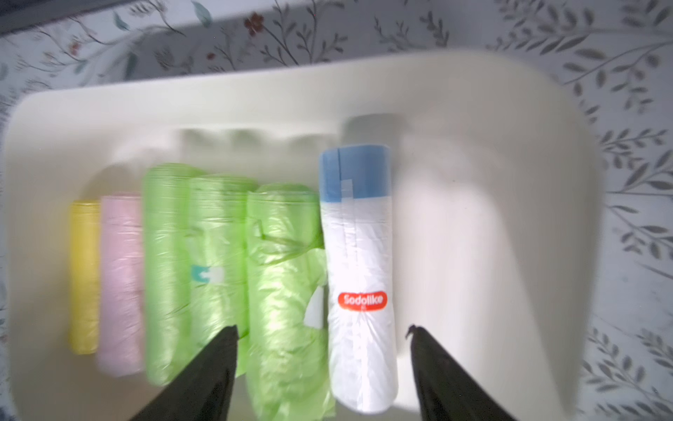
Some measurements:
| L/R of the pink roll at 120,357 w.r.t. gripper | Left |
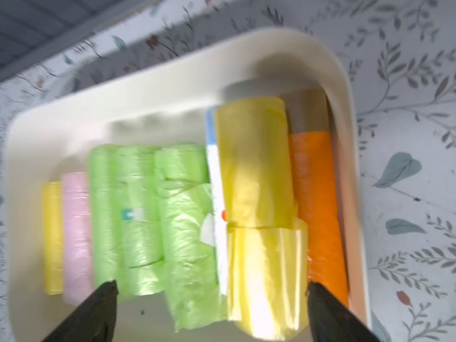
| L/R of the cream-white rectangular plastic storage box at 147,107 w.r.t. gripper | Left |
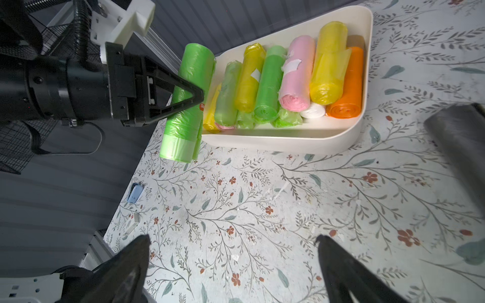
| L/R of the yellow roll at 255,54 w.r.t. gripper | Right |
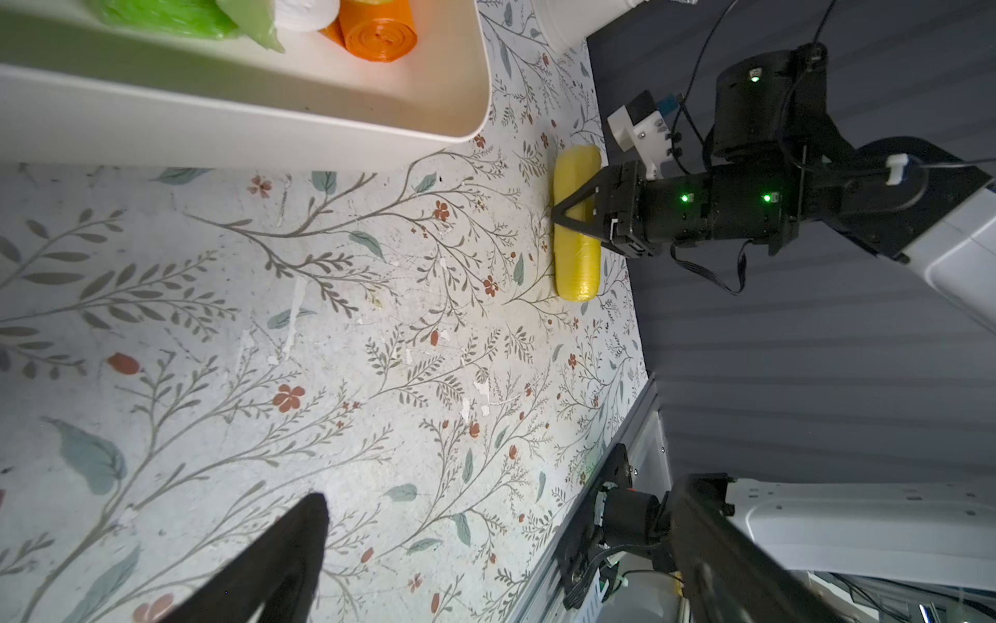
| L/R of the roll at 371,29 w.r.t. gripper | Left |
